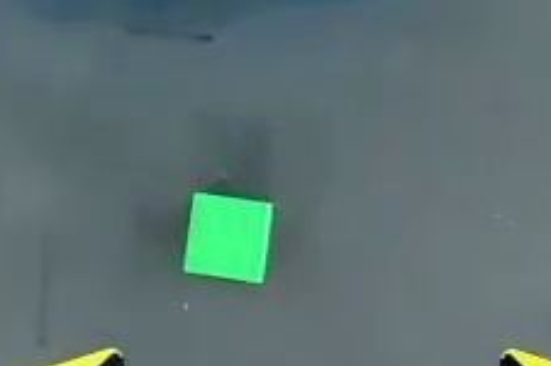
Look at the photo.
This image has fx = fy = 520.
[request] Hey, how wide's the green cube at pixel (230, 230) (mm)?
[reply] 30
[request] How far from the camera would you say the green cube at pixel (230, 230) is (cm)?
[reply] 18.3
